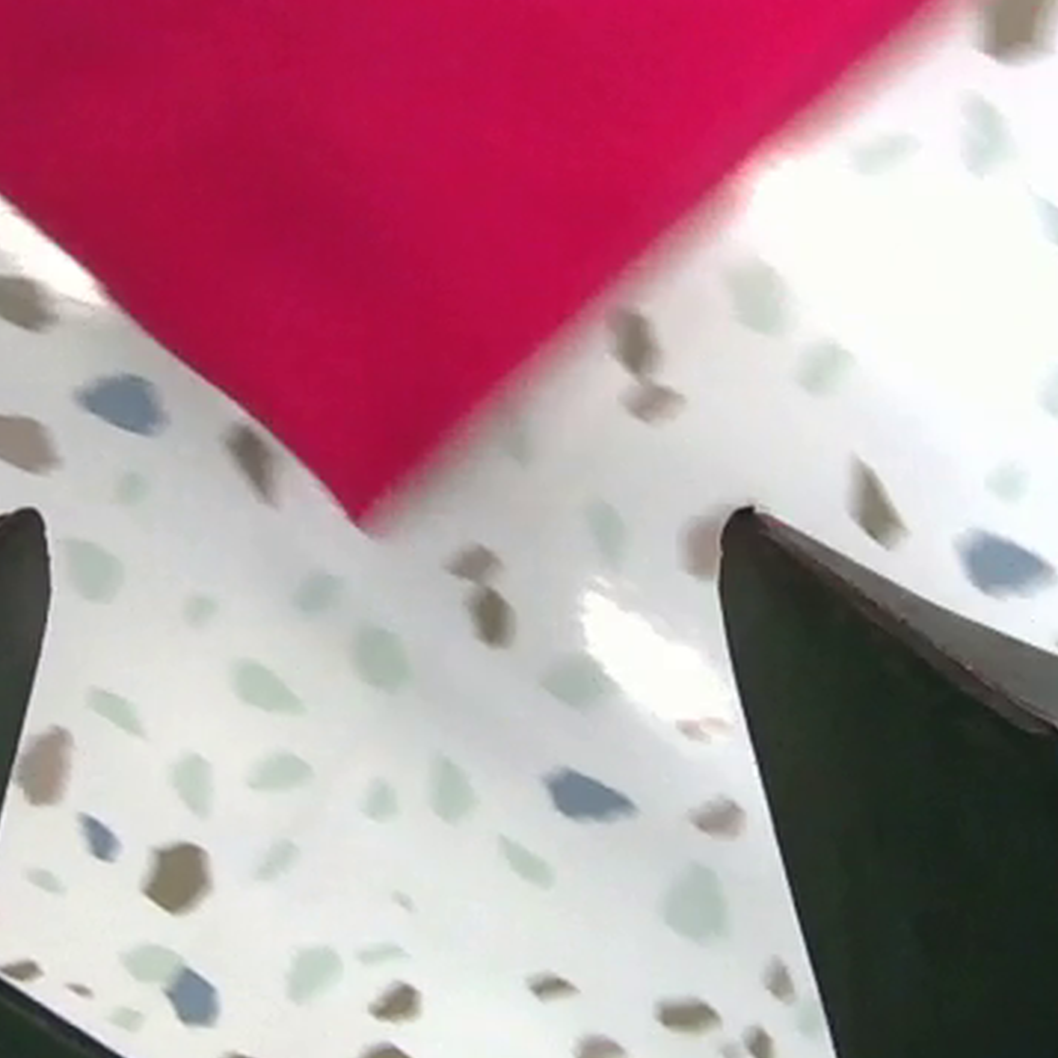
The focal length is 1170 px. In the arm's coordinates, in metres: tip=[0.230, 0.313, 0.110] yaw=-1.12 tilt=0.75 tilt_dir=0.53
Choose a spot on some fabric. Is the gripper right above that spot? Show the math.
Fabric: pixel (357, 7)
Where the gripper would land: (417, 429)
Gap right in the picture ≈ -0.011 m
Gap up in the picture ≈ 0.084 m
Picture right, in the arm's axes = (cos(yaw), sin(yaw)) = (cos(-1.12), sin(-1.12)) = (0.436, -0.900)
Picture up, in the arm's axes = (-sin(yaw), cos(yaw)) = (0.900, 0.436)
Move = gap right × picture right + gap up × picture up = -0.011 × (0.436, -0.900) + 0.084 × (0.900, 0.436) = (0.071, 0.047) m
New position = tip + move = (0.230, 0.313) + (0.071, 0.047) = (0.301, 0.360) m
Length of the move = √(0.071² + 0.047²) = 0.085 m
Lined up (within 0.02 m)? 0.085 ≥ 0.02, so no
